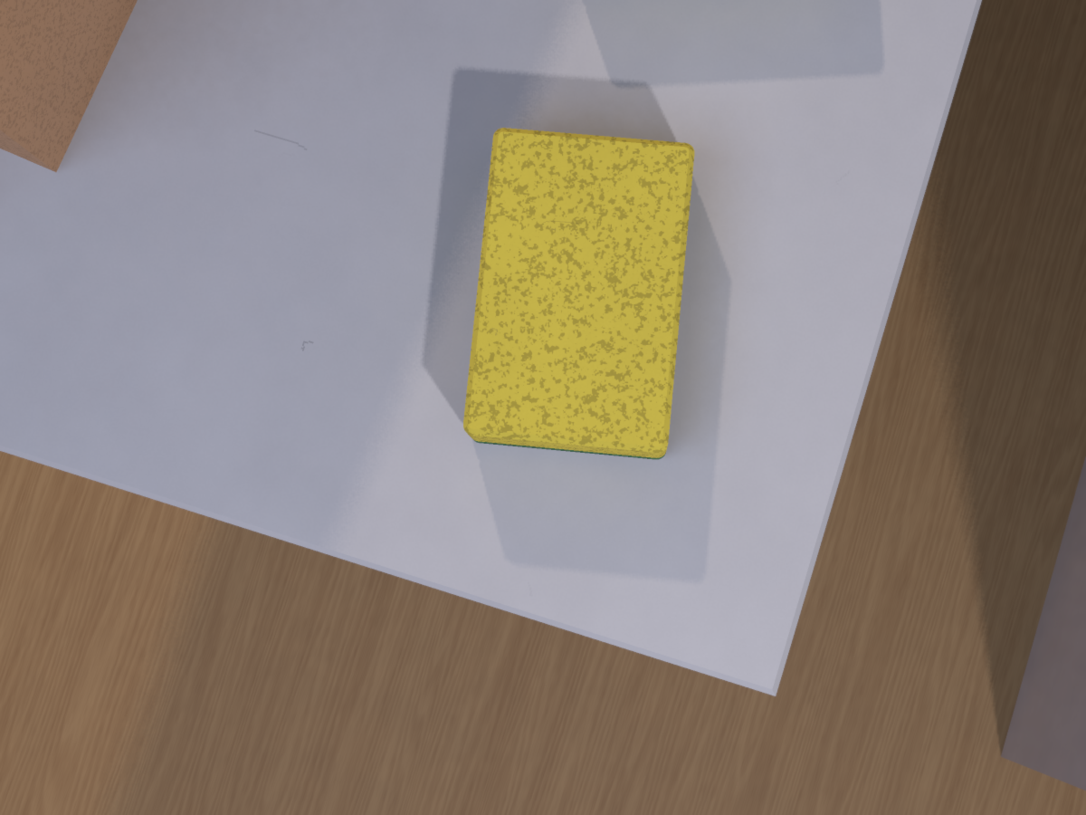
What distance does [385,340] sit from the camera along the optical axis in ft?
2.092

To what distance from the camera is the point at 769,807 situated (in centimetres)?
140.2

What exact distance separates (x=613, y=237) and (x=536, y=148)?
0.042 meters

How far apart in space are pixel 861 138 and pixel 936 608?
0.843 meters

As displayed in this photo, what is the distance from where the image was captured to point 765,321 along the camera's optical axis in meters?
0.632

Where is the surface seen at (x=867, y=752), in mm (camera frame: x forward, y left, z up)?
(1403, -261, -277)

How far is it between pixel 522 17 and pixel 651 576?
21.2cm

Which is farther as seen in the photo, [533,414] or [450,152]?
[450,152]

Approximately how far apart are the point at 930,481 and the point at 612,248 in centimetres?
87.8

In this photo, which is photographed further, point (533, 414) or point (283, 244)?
point (283, 244)

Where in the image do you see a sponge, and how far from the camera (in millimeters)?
(579, 293), 604 millimeters

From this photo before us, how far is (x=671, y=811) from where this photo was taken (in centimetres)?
140.5

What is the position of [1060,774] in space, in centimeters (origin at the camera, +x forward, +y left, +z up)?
(120.9, -35.8, -25.4)

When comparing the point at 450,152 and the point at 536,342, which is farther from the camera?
the point at 450,152

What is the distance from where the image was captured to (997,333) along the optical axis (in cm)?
143.6

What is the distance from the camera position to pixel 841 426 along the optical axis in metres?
0.626

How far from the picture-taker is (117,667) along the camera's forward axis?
1.441 metres

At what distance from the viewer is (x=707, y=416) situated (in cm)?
62.9
